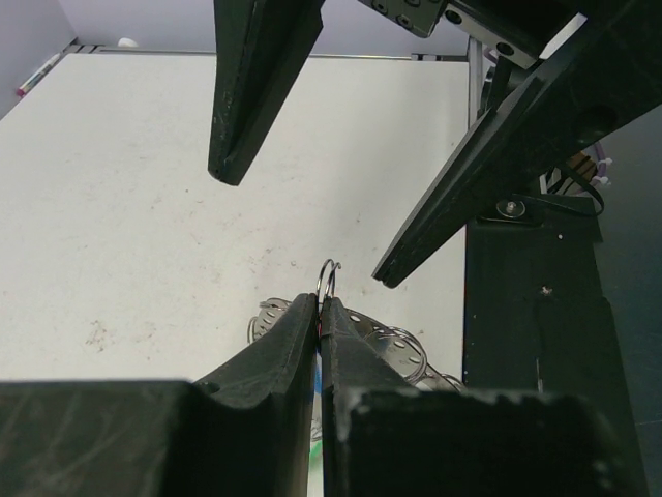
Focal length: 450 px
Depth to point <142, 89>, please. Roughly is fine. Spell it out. seventy-two centimetres
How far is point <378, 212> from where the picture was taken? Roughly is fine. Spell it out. fifty-one centimetres
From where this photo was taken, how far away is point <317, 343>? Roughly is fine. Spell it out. thirteen centimetres
